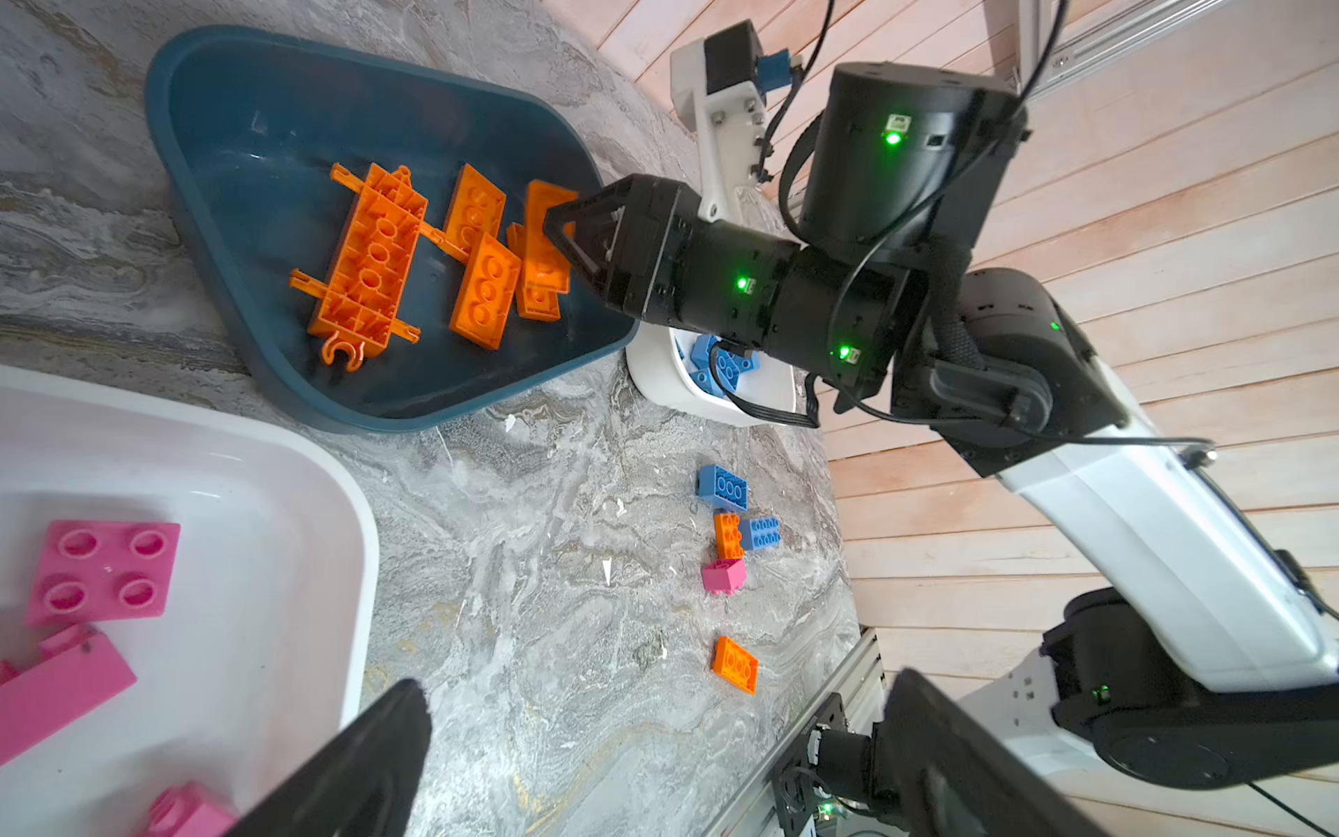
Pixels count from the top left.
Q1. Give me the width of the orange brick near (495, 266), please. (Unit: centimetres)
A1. 3.6

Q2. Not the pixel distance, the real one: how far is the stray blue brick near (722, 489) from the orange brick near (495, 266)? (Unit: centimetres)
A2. 29.0

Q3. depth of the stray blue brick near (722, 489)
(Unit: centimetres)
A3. 48.0

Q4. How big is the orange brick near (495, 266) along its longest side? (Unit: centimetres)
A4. 6.8

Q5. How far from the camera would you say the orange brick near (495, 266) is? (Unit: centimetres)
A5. 31.4

